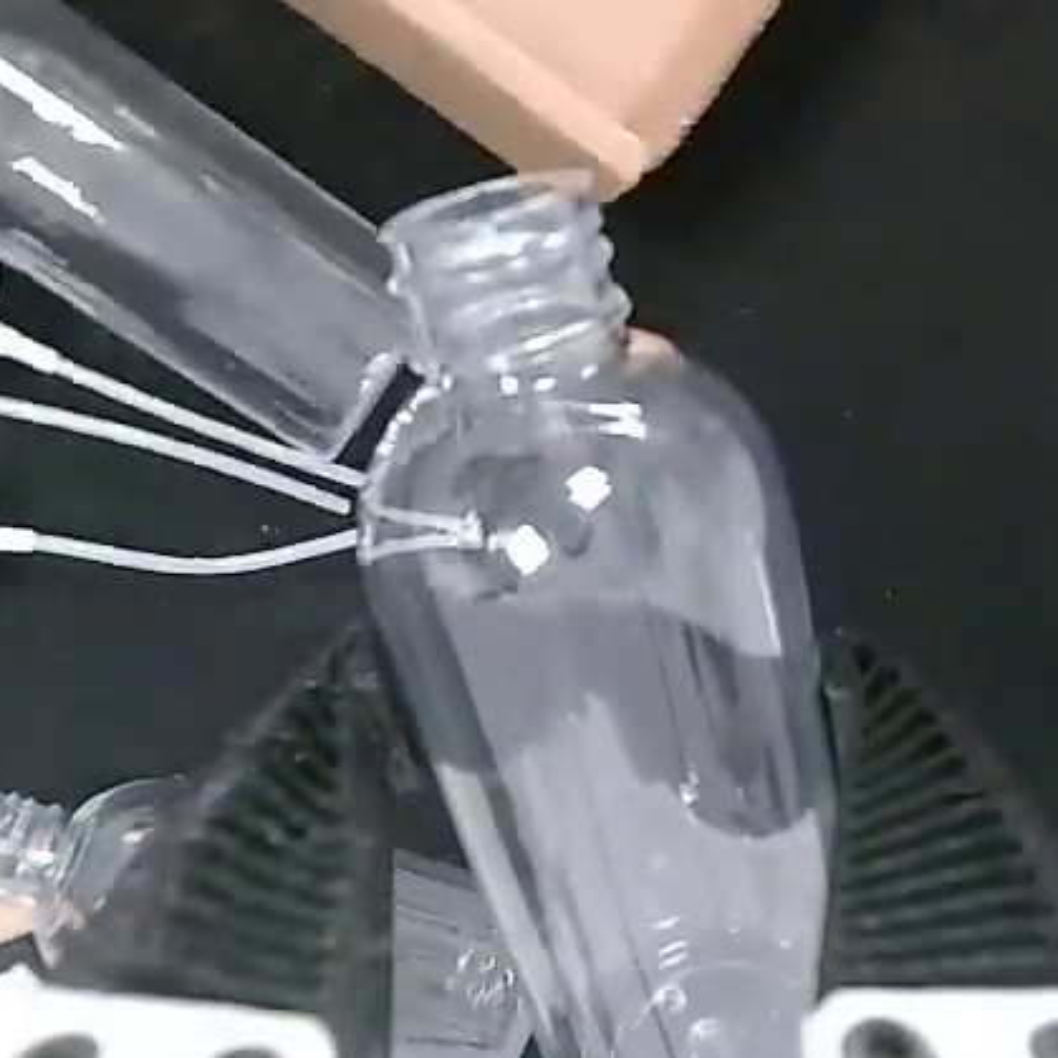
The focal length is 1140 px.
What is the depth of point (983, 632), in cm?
26.7
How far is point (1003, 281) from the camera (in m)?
0.256
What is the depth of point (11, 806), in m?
0.225
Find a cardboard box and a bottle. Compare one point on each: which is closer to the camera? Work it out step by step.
Cardboard box: at (574, 44), depth ~ 22.8 cm
Bottle: at (13, 119), depth ~ 17.9 cm
Comparison: 17.9 < 22.8
Closer: bottle
